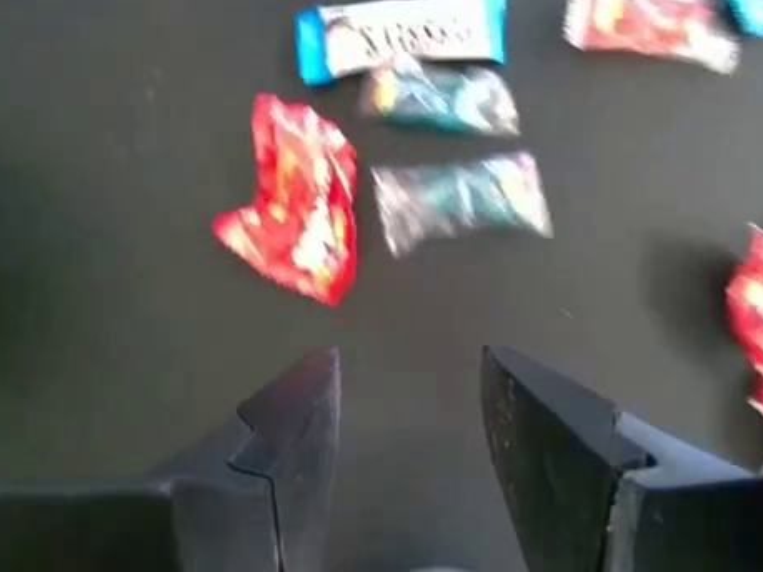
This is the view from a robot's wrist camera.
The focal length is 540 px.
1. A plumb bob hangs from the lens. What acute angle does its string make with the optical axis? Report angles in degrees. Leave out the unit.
2
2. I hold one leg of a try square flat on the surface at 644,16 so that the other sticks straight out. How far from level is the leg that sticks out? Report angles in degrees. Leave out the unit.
80
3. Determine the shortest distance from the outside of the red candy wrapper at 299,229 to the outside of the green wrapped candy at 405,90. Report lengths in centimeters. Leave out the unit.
1.6
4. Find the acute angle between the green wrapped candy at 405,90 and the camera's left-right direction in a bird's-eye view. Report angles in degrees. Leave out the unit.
8
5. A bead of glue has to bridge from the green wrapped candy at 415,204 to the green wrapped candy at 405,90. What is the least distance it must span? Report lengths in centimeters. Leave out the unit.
1.0
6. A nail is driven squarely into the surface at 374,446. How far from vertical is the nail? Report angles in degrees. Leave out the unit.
0
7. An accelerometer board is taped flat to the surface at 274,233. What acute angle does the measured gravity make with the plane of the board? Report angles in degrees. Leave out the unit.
85
